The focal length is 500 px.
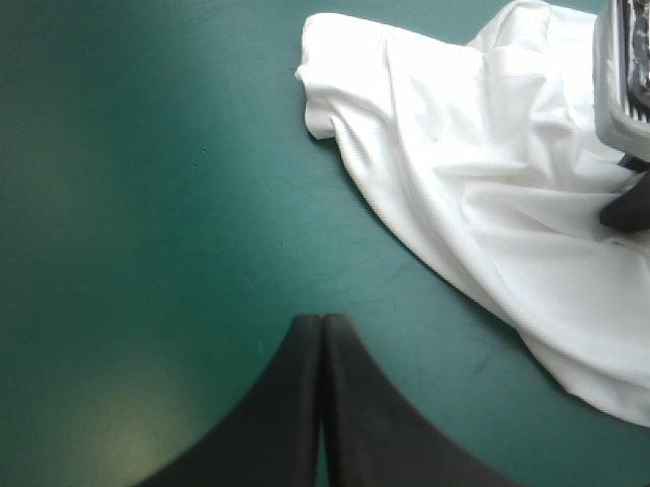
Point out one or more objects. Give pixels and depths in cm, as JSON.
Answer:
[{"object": "T-shirt", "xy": [486, 203], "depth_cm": 34.4}]

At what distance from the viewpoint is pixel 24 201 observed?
14.10 inches

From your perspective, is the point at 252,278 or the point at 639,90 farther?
the point at 252,278

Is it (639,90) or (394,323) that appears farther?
(394,323)

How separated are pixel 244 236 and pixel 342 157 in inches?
3.51

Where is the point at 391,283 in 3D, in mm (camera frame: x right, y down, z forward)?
(47, 43, 334)

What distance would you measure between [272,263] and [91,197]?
138mm

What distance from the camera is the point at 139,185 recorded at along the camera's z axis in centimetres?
35.8

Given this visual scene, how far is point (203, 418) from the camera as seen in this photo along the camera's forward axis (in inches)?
12.51

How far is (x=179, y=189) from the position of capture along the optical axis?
1.169ft

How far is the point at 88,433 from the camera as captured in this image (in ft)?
1.044

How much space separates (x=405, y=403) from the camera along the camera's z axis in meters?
0.080

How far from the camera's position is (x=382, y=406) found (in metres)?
0.078

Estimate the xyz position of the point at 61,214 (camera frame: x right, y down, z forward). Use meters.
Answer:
(-0.182, -0.003, 0.355)

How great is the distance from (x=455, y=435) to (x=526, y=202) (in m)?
0.158

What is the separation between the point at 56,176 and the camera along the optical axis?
362 millimetres

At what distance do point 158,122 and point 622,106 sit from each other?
29.2 centimetres
